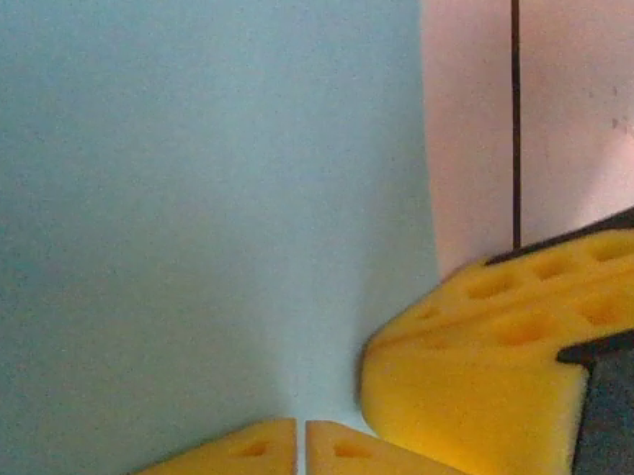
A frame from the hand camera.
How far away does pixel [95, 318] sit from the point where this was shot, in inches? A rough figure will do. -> 3 inches.
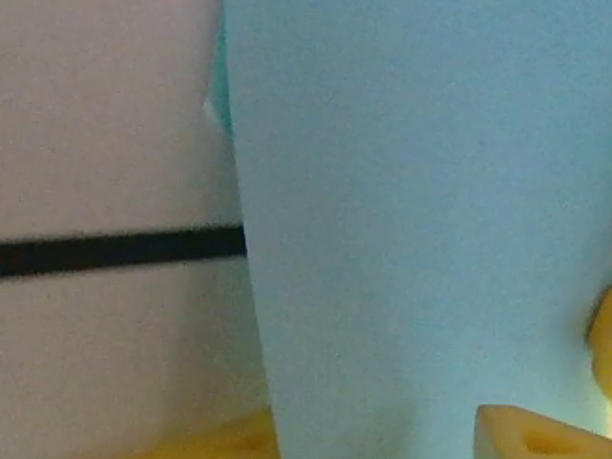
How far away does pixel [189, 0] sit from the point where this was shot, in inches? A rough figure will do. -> 3 inches.
